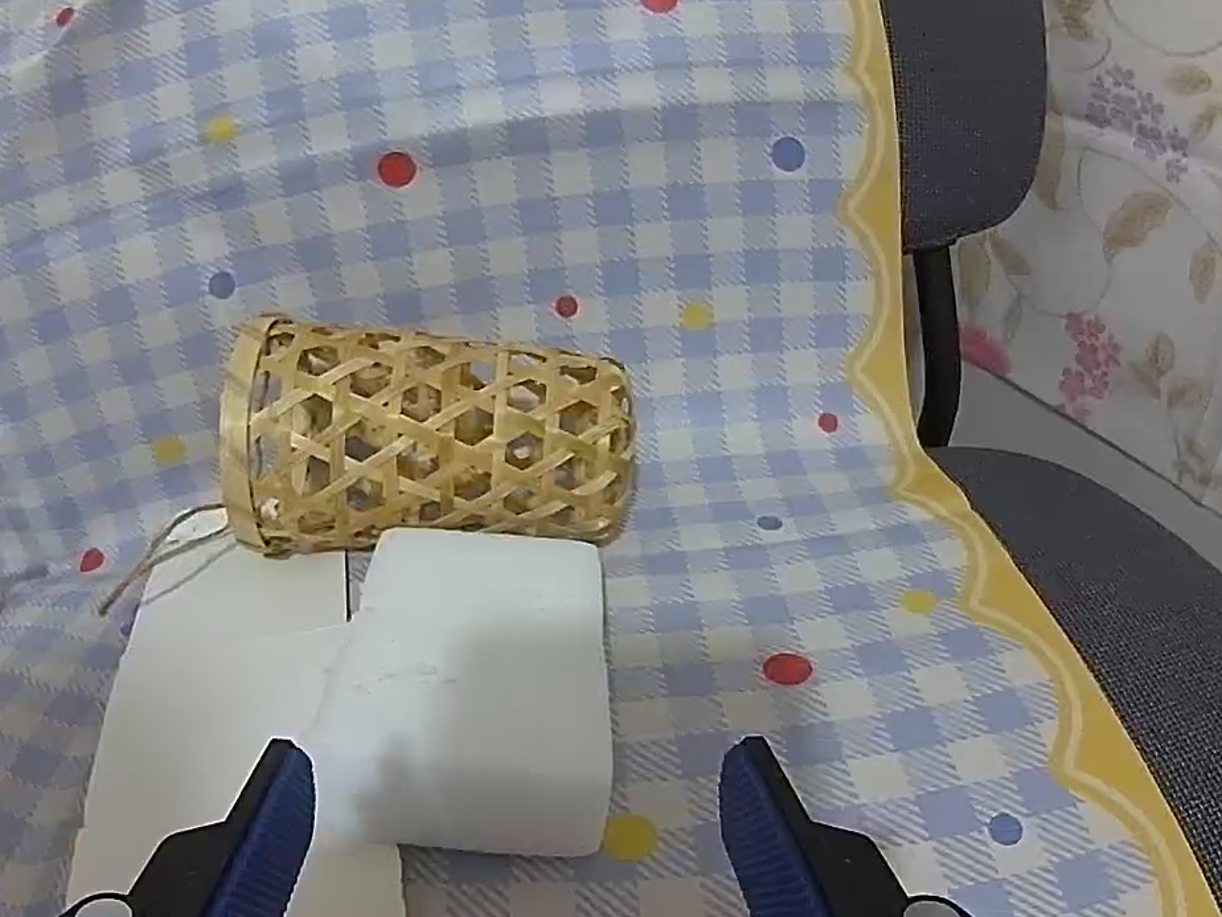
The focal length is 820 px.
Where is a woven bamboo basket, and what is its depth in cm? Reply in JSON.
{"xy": [434, 459], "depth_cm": 25.9}
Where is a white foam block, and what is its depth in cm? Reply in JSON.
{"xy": [474, 698], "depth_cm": 19.5}
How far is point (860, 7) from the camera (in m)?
0.262
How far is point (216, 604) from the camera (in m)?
0.277
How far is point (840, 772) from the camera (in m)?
0.204
